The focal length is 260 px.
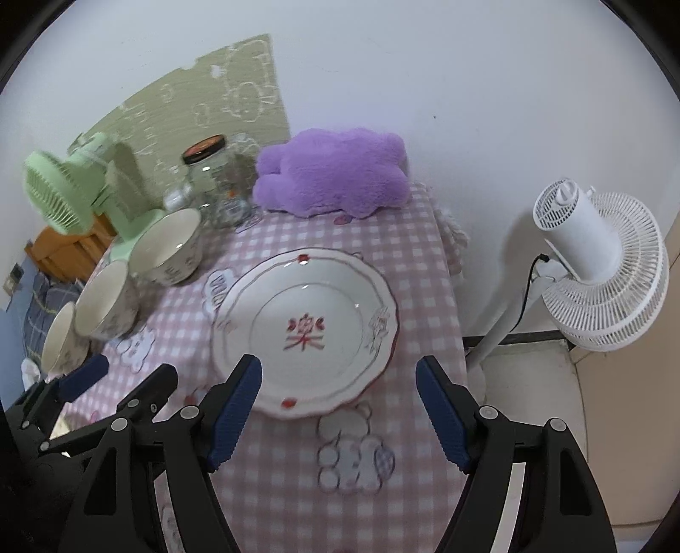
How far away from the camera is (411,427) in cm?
18.8

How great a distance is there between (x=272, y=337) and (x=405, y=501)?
197 millimetres

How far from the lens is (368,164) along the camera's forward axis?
0.306 m

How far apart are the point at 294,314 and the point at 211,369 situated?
0.354ft

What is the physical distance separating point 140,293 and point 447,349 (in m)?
0.431

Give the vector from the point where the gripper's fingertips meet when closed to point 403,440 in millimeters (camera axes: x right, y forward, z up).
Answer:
(52, 53, -84)

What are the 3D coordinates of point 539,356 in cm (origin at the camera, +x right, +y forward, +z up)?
(85.4, 84.0, -27.5)

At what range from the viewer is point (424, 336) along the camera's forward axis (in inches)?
9.25

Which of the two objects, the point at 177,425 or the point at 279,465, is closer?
the point at 177,425

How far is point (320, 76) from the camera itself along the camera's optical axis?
0.909 feet

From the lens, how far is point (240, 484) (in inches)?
6.70

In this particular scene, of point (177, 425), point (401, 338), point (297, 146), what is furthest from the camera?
point (297, 146)

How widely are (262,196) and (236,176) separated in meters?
0.050

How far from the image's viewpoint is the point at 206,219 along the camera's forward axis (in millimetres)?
403

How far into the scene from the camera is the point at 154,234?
31.5 centimetres

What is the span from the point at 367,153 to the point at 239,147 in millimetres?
225

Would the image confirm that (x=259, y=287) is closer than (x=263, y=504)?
No

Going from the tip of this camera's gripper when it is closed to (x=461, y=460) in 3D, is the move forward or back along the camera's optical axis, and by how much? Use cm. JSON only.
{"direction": "back", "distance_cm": 6.8}

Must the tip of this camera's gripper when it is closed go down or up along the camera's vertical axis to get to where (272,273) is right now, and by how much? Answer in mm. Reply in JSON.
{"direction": "up", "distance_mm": 56}

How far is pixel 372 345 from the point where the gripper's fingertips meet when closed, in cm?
9.1

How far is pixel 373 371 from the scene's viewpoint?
19.2 centimetres

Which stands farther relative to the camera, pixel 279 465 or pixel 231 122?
pixel 231 122

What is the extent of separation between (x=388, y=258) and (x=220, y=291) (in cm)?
20.9

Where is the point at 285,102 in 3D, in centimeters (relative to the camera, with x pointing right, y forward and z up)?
(-7.8, 31.1, 28.3)

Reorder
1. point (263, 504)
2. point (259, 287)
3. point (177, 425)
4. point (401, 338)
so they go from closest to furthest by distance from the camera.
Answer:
point (177, 425)
point (263, 504)
point (401, 338)
point (259, 287)

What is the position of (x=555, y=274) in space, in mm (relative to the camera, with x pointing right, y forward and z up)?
(353, 316, 28)

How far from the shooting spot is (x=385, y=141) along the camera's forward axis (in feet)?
1.008
